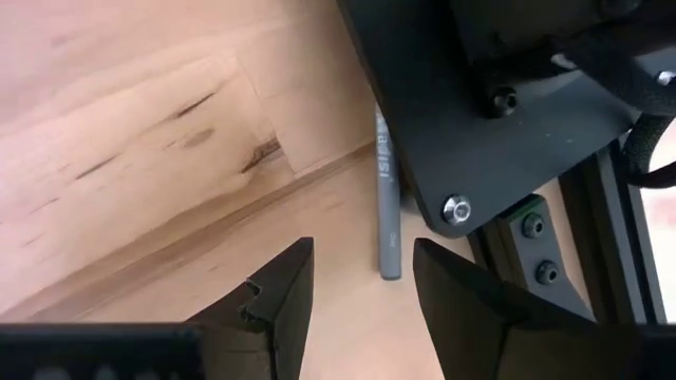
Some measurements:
The spot at (224, 282) sits 11.0 centimeters from the camera.
The camera depth at the grey pen at (386, 211) is 11.8 centimeters.
The distance from the grey pen at (386, 211) to the spot at (345, 306) is 3.7 centimeters.
The z-distance from the camera to the spot at (289, 71) is 10.7 centimeters.
